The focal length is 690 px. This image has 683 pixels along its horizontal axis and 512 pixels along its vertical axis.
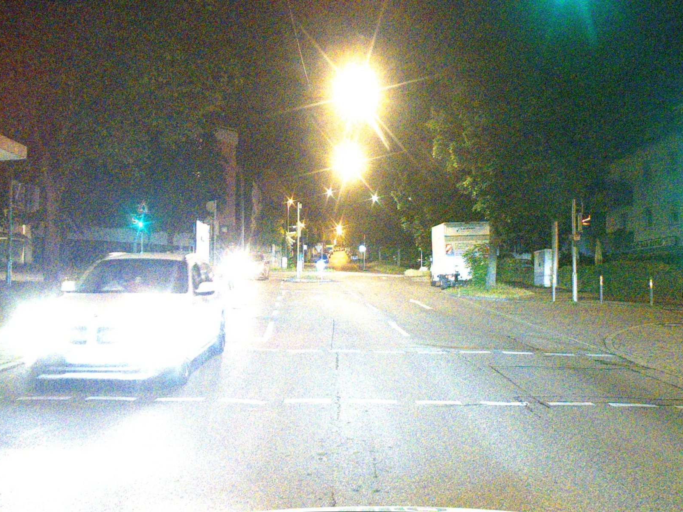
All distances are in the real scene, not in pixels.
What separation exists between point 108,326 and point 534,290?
2446 cm

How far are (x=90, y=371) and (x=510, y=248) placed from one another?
55.8 m

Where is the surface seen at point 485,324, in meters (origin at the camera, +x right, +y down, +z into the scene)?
(3.43, 1.55, 16.32)

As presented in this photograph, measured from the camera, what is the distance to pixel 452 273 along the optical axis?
31.7 metres

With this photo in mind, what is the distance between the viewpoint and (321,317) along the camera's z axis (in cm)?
1744

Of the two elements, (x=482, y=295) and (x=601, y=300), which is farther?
(x=482, y=295)

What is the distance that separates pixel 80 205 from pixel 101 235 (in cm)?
1440

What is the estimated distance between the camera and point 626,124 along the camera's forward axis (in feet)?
91.1

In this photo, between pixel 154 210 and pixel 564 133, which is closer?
pixel 564 133

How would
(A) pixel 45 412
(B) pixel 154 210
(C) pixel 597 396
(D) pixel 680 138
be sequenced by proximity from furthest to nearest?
1. (B) pixel 154 210
2. (D) pixel 680 138
3. (C) pixel 597 396
4. (A) pixel 45 412

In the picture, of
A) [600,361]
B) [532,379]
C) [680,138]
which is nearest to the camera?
[532,379]

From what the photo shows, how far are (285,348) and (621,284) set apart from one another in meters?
19.9

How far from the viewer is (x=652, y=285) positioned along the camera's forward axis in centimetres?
2692

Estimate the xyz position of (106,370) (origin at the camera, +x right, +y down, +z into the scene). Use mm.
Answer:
(-2684, 1254, 7944)

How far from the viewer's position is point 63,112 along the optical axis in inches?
669

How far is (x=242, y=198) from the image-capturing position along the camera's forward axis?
2713 inches

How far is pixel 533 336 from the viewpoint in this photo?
45.9ft

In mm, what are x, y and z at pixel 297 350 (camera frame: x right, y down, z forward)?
(-717, 1474, 11344)

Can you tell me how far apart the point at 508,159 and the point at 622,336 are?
623 inches

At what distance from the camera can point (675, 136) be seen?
125 ft

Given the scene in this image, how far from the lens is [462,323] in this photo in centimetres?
1640

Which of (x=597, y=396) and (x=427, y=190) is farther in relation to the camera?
(x=427, y=190)

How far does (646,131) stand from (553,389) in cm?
4357
